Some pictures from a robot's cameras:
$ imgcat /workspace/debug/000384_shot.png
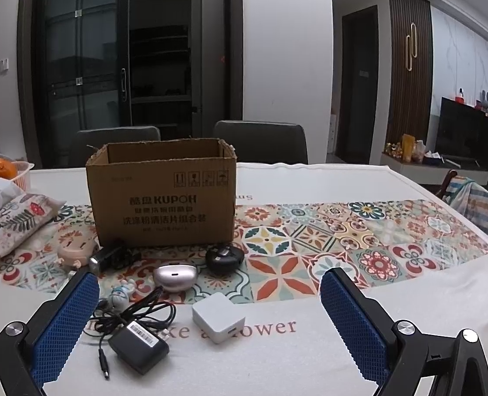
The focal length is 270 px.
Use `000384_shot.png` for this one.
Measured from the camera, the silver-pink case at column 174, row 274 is 33.7 cm away.
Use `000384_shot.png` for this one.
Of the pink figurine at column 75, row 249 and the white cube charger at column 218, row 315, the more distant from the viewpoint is the pink figurine.
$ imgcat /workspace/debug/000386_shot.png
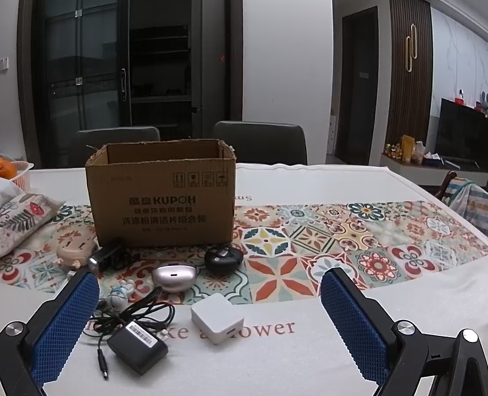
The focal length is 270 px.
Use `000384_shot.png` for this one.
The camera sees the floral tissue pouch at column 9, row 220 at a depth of 35.7 cm.
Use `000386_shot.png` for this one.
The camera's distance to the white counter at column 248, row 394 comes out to 21.7 cm.
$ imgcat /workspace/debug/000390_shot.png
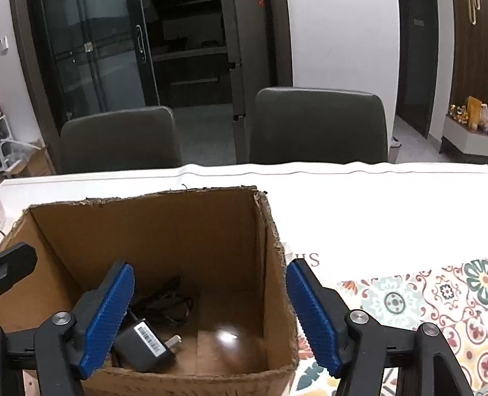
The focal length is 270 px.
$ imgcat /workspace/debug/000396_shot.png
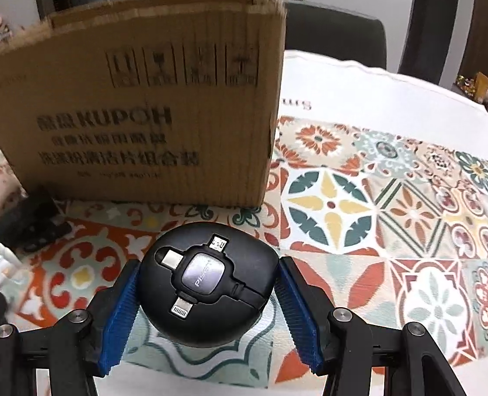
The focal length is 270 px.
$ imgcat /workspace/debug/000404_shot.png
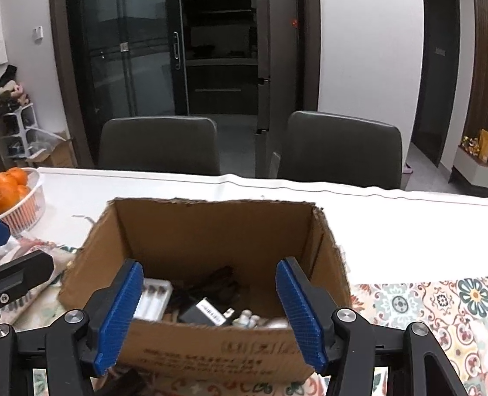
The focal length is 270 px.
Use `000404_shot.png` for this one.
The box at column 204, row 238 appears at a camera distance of 31.0 cm.
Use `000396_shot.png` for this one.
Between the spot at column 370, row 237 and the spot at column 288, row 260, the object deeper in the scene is the spot at column 370, row 237.
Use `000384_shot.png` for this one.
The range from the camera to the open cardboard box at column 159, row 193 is 38.3 cm.
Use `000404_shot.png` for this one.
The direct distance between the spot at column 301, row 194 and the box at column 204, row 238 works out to 33.0 cm.
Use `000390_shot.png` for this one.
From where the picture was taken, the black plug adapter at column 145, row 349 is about 21.2 cm away.
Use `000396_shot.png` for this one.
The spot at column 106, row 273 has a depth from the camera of 16.9 cm.
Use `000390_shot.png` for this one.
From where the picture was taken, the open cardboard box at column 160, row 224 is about 22.7 cm away.
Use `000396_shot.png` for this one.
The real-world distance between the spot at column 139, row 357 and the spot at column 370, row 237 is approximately 19.4 cm.
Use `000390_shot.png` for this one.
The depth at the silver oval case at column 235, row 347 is 24.1 cm.
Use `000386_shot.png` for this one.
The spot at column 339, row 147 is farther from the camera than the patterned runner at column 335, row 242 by 331.4 cm.
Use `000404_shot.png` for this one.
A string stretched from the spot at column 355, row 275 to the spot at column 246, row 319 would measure 20.0 cm.
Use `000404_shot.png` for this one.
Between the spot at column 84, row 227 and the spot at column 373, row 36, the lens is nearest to the spot at column 84, row 227.
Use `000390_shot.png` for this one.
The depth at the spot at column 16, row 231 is 18.3 cm.
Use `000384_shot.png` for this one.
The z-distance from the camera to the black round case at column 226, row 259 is 38.0 cm.
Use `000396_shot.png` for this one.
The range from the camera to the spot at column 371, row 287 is 17.6 cm.
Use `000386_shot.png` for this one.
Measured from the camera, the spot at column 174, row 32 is 298.3 cm away.
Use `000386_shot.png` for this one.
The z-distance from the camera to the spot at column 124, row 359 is 22.0 cm.
